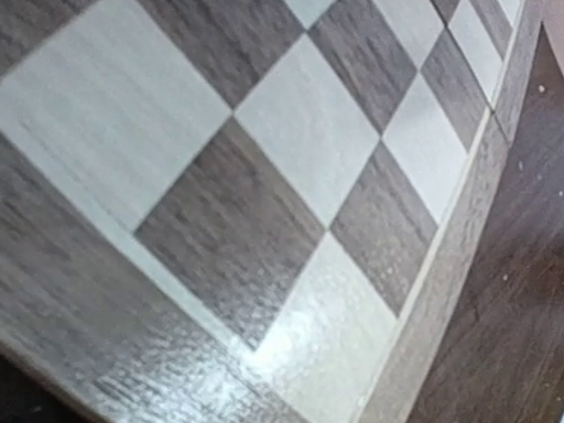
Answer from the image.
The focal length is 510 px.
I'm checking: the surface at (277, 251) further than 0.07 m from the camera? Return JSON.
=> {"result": true}
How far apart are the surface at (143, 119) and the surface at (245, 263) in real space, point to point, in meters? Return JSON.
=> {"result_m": 0.030}
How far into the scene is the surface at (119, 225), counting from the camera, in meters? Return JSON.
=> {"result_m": 0.074}
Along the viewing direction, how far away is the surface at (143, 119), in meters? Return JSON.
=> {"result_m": 0.079}
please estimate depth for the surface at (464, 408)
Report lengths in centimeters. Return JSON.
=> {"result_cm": 18.2}
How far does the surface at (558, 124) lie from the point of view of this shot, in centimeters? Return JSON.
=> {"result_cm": 29.5}
